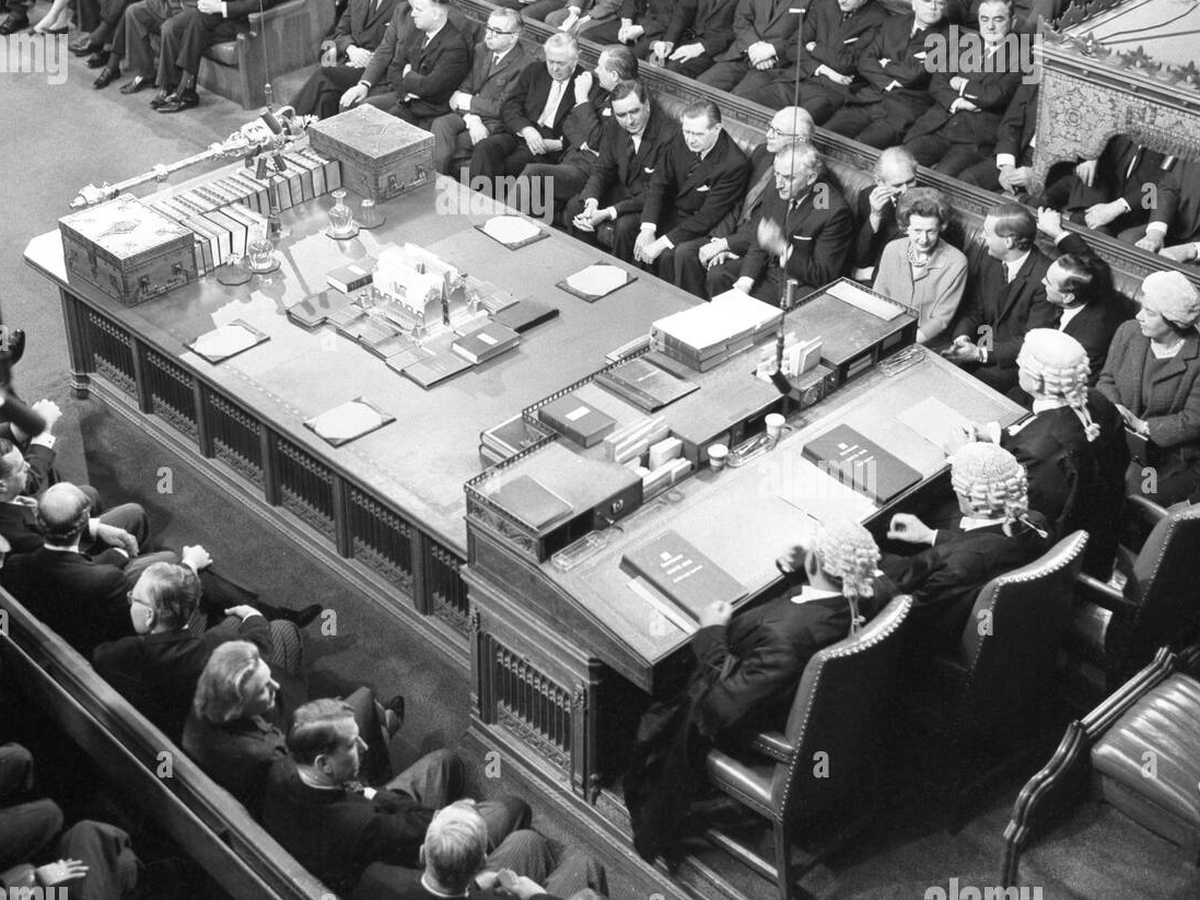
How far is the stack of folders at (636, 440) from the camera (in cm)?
493.0
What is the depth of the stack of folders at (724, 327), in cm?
535.5
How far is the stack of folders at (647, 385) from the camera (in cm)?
519.9
